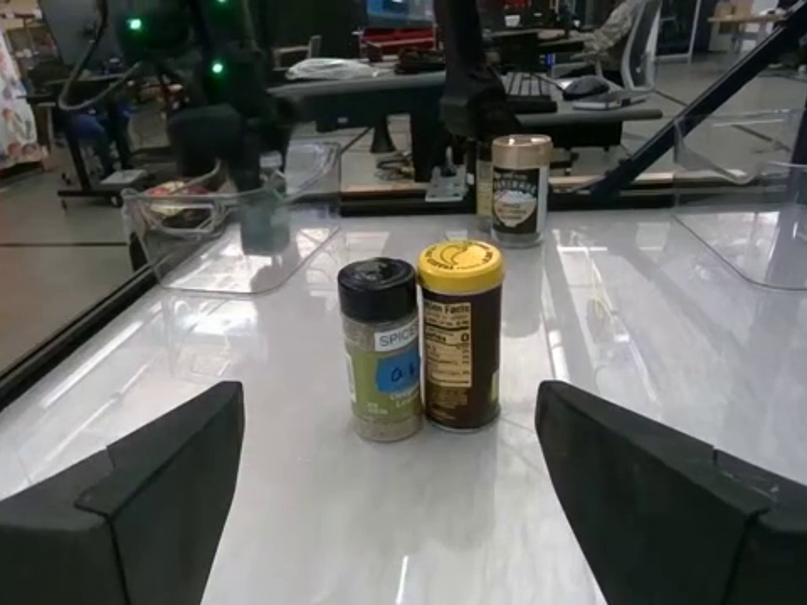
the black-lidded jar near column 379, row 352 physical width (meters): 0.042
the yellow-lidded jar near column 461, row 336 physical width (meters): 0.044
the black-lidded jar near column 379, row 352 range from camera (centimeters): 30.7
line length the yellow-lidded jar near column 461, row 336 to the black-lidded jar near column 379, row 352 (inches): 1.9
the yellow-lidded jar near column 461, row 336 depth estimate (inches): 12.1
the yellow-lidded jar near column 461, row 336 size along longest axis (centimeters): 11.5
